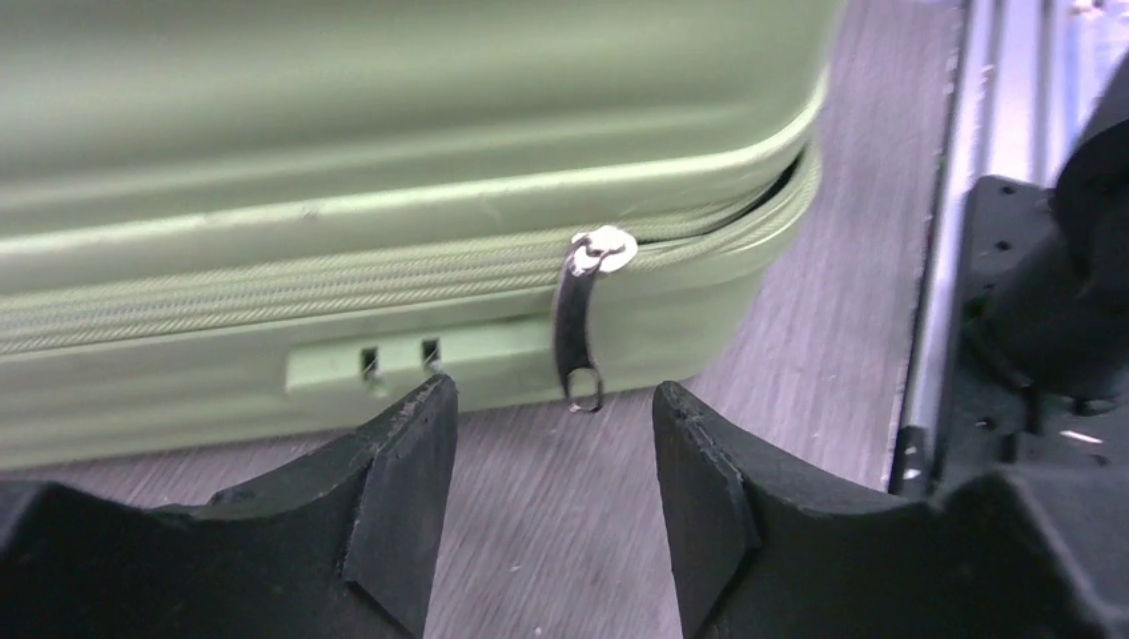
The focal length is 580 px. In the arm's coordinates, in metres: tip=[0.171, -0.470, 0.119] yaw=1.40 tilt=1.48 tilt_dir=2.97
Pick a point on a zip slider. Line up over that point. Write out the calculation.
Zip slider: at (601, 252)
Spot straight below the gripper: (563, 506)
Gap right in the image ≈ 0.012 m
Gap up in the image ≈ 0.020 m
Image right, in the arm's axes = (cos(yaw), sin(yaw)) = (cos(1.40), sin(1.40)) = (0.170, 0.985)
Image up, in the arm's axes = (-sin(yaw), cos(yaw)) = (-0.985, 0.170)
Move = gap right × image right + gap up × image up = 0.012 × (0.170, 0.985) + 0.020 × (-0.985, 0.170) = (-0.018, 0.015) m
New position = tip + move = (0.171, -0.470) + (-0.018, 0.015) = (0.153, -0.455) m
Length of the move = √((-0.018)² + 0.015²) = 0.023 m
Already lined up (within 0.02 m)? 0.023 ≥ 0.02, so no
